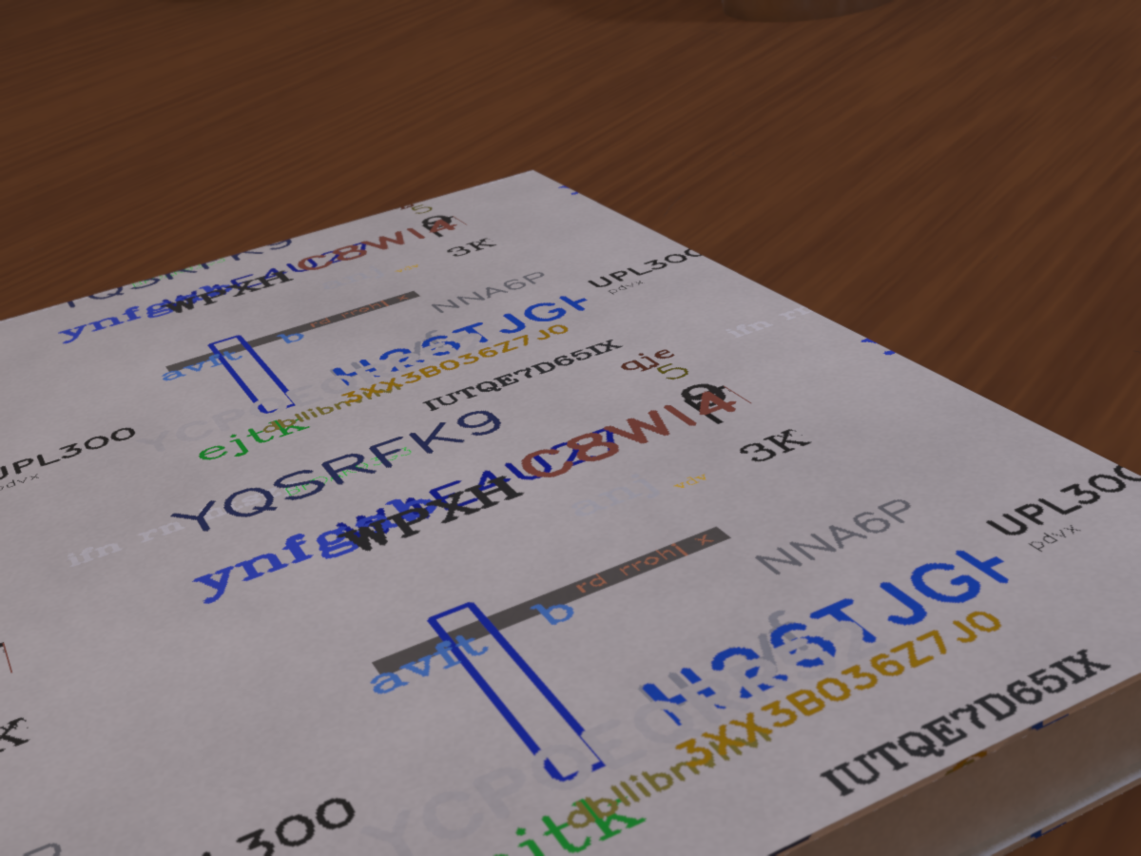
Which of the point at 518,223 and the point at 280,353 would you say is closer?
the point at 280,353

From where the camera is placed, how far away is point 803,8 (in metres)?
0.508

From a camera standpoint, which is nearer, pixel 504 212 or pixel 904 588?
pixel 904 588

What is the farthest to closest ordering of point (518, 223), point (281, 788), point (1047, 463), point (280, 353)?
point (518, 223)
point (280, 353)
point (1047, 463)
point (281, 788)

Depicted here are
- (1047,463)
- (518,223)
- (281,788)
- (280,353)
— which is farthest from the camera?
(518,223)

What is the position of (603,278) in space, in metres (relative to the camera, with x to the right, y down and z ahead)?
(0.006, -0.028, 0.283)

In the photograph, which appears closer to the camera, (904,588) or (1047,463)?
(904,588)

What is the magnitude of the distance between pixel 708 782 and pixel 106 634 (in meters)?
0.086

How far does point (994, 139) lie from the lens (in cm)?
37.4

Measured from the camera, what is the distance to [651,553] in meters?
0.195

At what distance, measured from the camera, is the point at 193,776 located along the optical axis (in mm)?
167

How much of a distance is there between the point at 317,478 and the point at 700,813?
0.097 meters

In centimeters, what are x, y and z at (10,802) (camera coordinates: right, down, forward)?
(-6.3, 4.2, 16.7)

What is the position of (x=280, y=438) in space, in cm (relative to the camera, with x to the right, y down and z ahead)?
(-4.6, 0.2, 24.0)

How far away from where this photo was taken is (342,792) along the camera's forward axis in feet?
0.529

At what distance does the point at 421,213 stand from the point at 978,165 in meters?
0.134

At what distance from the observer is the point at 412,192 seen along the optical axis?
1.310 feet

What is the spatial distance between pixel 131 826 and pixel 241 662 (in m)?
0.029

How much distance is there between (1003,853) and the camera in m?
0.162

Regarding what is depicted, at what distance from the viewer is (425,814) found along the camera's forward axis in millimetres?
156

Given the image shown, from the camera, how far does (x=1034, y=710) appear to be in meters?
0.158

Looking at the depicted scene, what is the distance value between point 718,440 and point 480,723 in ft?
0.223

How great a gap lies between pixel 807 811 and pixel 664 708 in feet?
0.076
